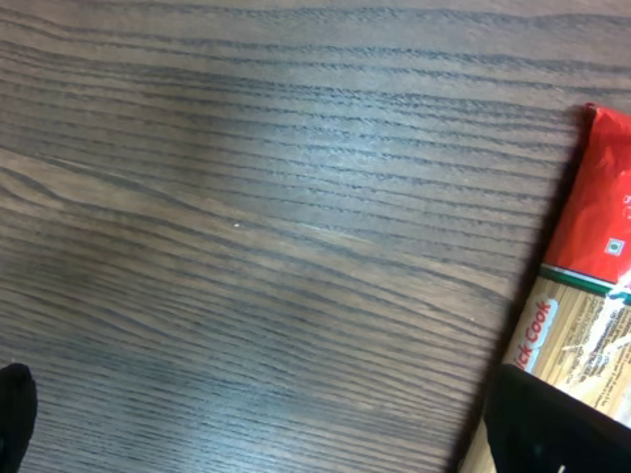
Operator: how far forward along the approach axis is the pasta package relative to the finger tips
(Unit: cm) Leave out the unit.
Robot: 6.2
Operator: Could you tell me how far to the left or right the pasta package is from the fingers in cm? Leave out the unit. Positive means right.
Robot: 13.4
